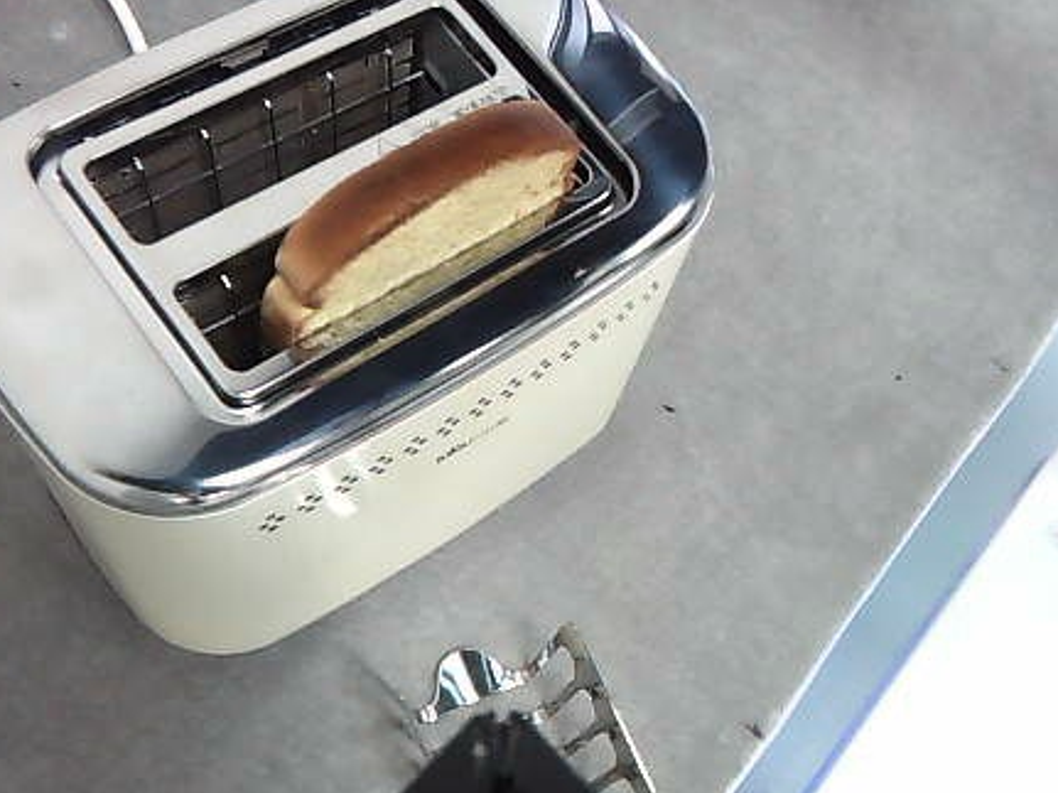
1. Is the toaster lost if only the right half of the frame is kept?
Yes.
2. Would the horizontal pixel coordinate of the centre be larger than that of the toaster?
Yes.
